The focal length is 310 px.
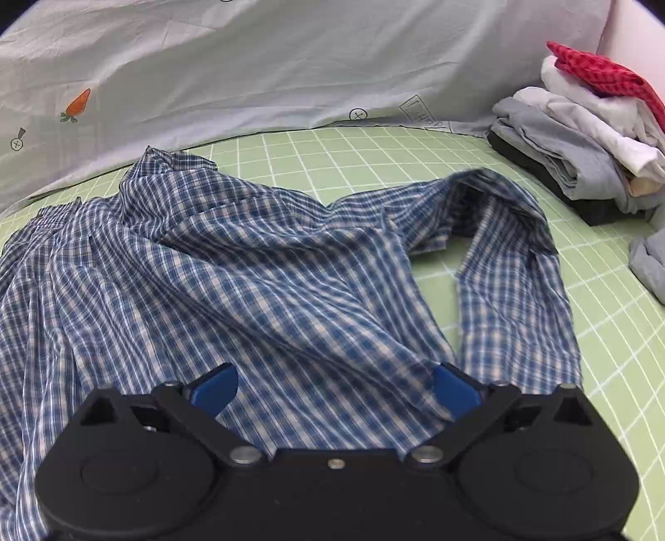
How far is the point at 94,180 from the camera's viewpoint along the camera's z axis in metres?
0.335

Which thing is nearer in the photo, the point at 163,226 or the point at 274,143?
the point at 163,226

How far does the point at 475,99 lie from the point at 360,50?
8.49 inches

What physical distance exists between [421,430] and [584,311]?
0.199 metres

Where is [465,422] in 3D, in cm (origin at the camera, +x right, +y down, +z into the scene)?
(3.1, 3.3, 6.7)

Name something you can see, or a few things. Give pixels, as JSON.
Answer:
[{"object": "plaid shirt", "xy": [249, 283]}]

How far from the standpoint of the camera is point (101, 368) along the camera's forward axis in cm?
15.0

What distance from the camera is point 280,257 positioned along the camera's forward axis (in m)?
0.210

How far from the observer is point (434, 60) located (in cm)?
37.0

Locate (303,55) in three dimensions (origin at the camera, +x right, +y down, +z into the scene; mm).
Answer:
(-53, -336, 357)

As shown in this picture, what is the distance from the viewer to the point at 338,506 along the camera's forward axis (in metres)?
0.043

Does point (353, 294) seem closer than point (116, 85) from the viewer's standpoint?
Yes

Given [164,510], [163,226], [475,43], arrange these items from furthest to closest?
[475,43]
[163,226]
[164,510]

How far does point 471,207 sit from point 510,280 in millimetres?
68

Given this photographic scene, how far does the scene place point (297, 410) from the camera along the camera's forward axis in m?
0.158

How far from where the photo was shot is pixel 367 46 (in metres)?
0.355

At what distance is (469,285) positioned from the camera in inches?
8.28

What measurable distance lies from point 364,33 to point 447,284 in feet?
1.270
